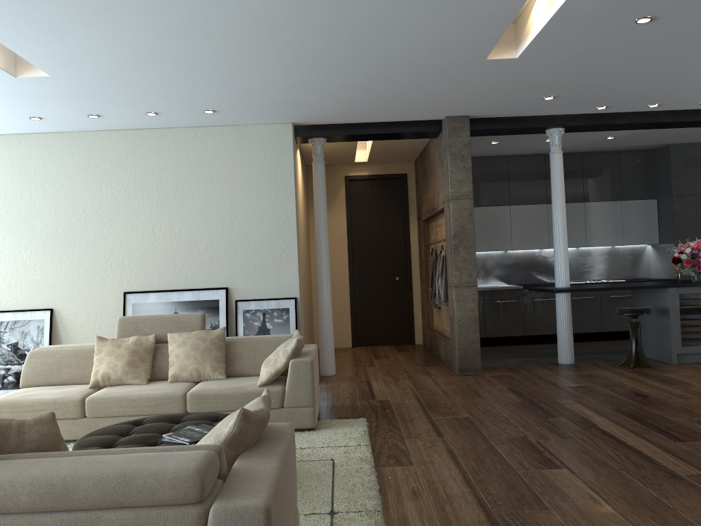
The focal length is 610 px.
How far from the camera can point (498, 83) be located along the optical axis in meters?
5.82

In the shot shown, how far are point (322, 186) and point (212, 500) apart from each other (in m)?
5.77

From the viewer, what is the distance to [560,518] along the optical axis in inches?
118

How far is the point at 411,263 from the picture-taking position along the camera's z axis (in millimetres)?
9927

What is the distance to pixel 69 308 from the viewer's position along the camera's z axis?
272 inches

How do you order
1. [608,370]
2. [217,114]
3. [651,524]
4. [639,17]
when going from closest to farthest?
[651,524]
[639,17]
[217,114]
[608,370]

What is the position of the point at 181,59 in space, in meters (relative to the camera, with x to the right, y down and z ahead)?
(-1.34, -1.61, 4.82)

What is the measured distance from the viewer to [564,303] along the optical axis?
743 centimetres

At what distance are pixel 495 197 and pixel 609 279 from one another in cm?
225

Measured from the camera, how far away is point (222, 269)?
6956 millimetres

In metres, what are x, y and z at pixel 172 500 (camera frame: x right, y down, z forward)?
(-0.53, 0.71, 1.81)

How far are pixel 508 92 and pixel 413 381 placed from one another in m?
3.23

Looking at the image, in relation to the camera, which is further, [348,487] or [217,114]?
[217,114]

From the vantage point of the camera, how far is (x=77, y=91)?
5491mm

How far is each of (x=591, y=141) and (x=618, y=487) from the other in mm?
6635

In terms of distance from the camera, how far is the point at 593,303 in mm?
9316

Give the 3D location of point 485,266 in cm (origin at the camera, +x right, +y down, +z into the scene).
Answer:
(225, 5, 1008)

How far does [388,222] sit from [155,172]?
421 centimetres

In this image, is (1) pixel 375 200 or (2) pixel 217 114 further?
(1) pixel 375 200

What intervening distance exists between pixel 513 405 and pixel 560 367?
2.08 m

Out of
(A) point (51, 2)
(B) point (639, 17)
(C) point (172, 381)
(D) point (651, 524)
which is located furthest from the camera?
(C) point (172, 381)

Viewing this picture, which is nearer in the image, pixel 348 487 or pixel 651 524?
pixel 651 524

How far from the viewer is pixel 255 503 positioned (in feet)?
5.97
